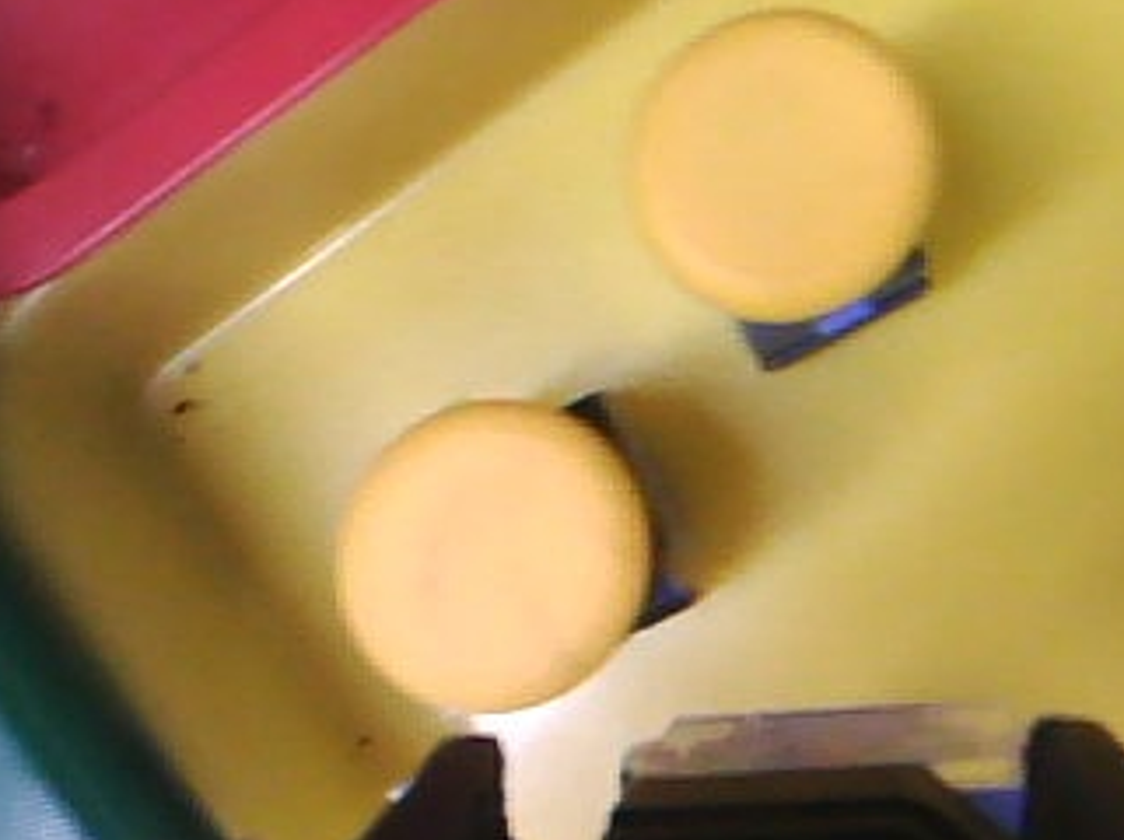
Before I do anything, I need to know how wide the yellow button at (x=786, y=138) is. In mm, please.
=> ~37 millimeters
The yellow button at (x=786, y=138) — depth? In mm, please.
=> ~209 millimeters
